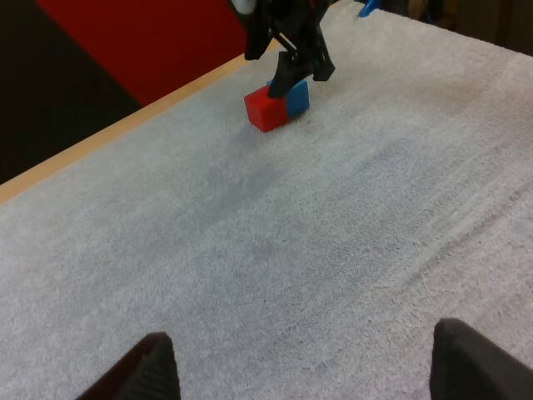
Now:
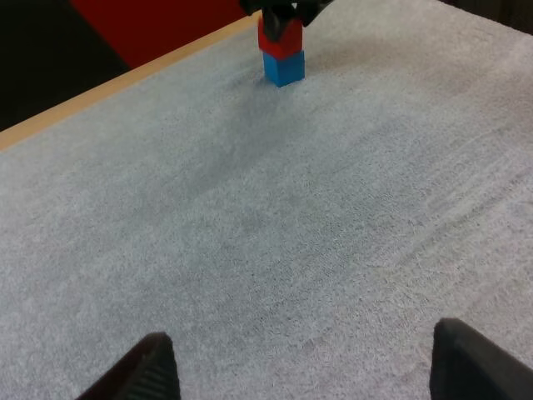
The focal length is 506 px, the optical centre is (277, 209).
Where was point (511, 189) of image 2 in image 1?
[511, 206]
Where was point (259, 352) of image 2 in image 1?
[274, 376]
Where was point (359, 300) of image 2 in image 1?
[368, 321]
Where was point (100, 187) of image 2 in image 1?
[116, 223]
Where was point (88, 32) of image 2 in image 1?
[99, 72]
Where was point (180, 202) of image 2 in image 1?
[193, 233]
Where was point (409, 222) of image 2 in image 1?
[414, 243]
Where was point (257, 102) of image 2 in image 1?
[262, 134]
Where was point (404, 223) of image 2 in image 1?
[409, 245]
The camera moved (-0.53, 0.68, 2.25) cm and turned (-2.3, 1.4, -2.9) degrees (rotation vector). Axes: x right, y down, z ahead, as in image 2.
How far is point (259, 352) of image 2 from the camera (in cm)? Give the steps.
Match in image 1: (274, 376)
Lens distortion: small
Corrected for the turn = (274, 376) rotated by (2.3, -1.4, 2.9) degrees = (254, 353)
Shift in x = 254 − 259 = -5 px, too small to triangulate
Depth by eye ≈ 40.6 cm
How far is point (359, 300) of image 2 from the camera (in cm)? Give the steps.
Match in image 1: (368, 321)
Lens distortion: small
Corrected for the turn = (368, 321) rotated by (2.3, -1.4, 2.9) degrees = (349, 304)
Shift in x = 349 − 359 = -10 px
Pixels from centre = 349 − 277 = 72 px
Depth = (focal length × move right − pixels from centre × move ahead) / shift = (506 × (-0.53) − 72 × 2.25) / (-10) = (-268.18 − 162) / (-10) = -430.18 / (-10) = 43.0 cm
